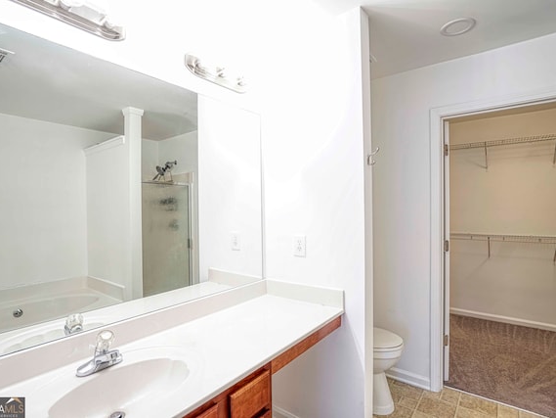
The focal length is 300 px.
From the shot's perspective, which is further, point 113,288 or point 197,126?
point 197,126

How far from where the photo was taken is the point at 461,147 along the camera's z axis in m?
3.55

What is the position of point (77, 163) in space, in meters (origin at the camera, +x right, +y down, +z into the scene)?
(-0.81, -0.18, 1.21)

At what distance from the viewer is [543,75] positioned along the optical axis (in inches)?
71.8

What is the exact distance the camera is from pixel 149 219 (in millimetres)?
1433

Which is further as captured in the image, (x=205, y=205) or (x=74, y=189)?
(x=205, y=205)

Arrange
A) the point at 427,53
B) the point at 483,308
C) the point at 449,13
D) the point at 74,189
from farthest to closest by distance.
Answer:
the point at 483,308 → the point at 427,53 → the point at 449,13 → the point at 74,189

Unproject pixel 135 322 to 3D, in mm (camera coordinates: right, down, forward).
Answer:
(-596, 473, 1253)

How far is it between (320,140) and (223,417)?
4.42ft

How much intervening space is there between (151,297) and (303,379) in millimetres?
1039

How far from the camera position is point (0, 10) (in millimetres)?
1008

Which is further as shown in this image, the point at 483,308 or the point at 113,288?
the point at 483,308

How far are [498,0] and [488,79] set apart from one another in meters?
0.62

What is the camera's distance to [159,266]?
1.48 meters

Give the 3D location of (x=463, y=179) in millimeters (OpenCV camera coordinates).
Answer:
(2209, -349, 3602)

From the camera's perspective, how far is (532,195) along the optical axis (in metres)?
3.21

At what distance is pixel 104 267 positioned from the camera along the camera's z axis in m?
1.28

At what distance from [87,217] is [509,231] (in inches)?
156

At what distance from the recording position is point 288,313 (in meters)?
1.57

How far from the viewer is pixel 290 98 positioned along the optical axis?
5.91ft

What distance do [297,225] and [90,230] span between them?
1054 mm

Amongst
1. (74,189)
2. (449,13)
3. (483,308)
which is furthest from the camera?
(483,308)

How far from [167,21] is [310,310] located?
1.62 m
